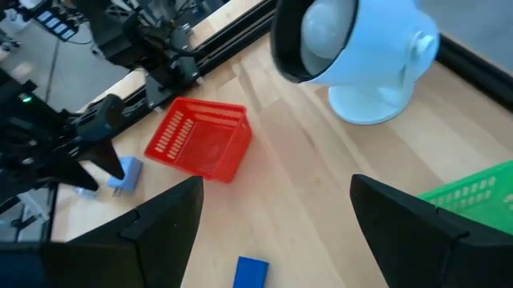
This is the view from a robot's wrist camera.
From fingertips to the red basket located at 198,144, what's the distance? (in meters)
=> Approx. 0.355 m
From fingertips to the green basket located at 476,196, what's the distance? (in meters)
=> Approx. 0.229 m
